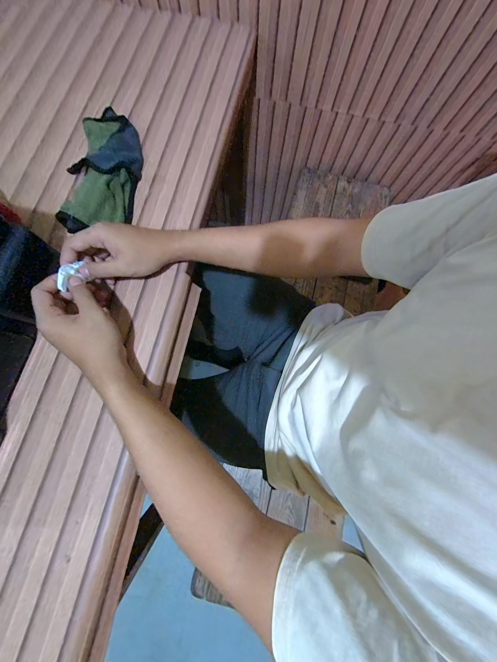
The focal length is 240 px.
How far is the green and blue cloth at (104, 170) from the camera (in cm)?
38.8
